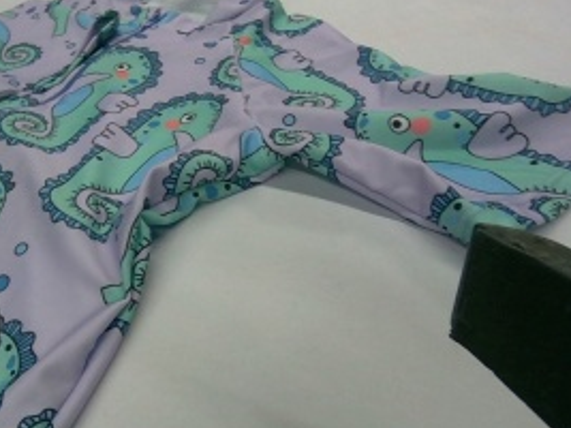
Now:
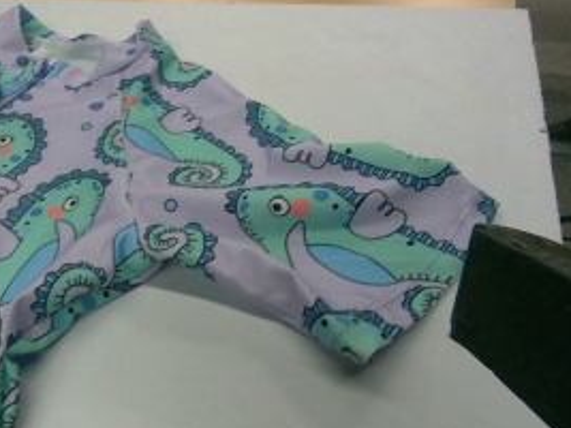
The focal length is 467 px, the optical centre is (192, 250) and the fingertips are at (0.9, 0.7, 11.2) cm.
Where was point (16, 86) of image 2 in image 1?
[131, 28]
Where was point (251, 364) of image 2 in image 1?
[373, 251]
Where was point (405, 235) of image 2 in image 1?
[527, 156]
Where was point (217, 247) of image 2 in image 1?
[343, 145]
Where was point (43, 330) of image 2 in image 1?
[170, 208]
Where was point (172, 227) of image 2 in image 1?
[296, 130]
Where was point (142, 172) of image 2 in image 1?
[258, 95]
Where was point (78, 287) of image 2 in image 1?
[207, 170]
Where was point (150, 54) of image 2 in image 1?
[263, 4]
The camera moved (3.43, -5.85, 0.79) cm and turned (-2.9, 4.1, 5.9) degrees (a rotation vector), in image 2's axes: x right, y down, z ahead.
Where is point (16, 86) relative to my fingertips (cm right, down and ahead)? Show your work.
Same point in image 1: (131, 28)
Lens distortion: small
With the camera's turn undone = (131, 28) rotated by (2.9, -4.1, -5.9) degrees = (70, 5)
Parallax in y = 5 − 86 = -81 px
Pixels from centre = 5 − 250 = -245 px
Depth = (focal length × move down − pixels from centre × move ahead) / parallax = (467 × (-5.85) − (-245) × 0.79) / (-81) = (-2731.95 − (-193.55)) / (-81) = -2538.4 / (-81) = 31.3 cm
Right of the camera = (x − centre x) × depth / focal length = (16 − 192) × 31.3 / 467 = -11.8 cm
Down from the camera = (y − centre y) × depth / focal length = (86 − 250) × 31.3 / 467 = -11.0 cm
From the fingertips = (right, down, depth) − fingertips = (-11.8, -11.0, 31.3) − (0.9, 0.7, 11.2) = (-12.7, -11.7, 20.1) cm
Between the fingers? no
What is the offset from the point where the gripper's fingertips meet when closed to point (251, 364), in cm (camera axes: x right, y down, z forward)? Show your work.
Same point in image 1: (373, 251)
Lens distortion: small
With the camera's turn undone = (373, 251) rotated by (2.9, -4.1, -5.9) degrees = (334, 211)
Parallax in y = 211 − 364 = -153 px
Pixels from centre = 211 − 250 = -39 px
Depth = (focal length × move down − pixels from centre × move ahead) / parallax = (467 × (-5.85) − (-39) × 0.79) / (-153) = (-2731.95 − (-30.81)) / (-153) = -2701.14 / (-153) = 17.7 cm
Right of the camera = (x − centre x) × depth / focal length = (251 − 192) × 17.7 / 467 = 2.2 cm
Down from the camera = (y − centre y) × depth / focal length = (364 − 250) × 17.7 / 467 = 4.3 cm
From the fingertips = (right, down, depth) − fingertips = (2.2, 4.3, 17.7) − (0.9, 0.7, 11.2) = (1.3, 3.6, 6.5) cm
Between the fingers? no
